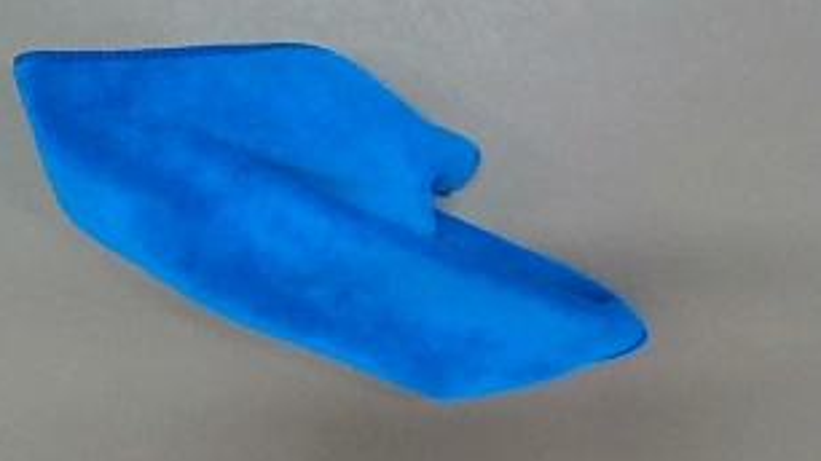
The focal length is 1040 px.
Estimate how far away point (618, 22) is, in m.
0.53
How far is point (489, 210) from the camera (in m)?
0.54
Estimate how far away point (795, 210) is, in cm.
54.1
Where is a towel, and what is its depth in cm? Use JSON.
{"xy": [264, 178], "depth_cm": 52.1}
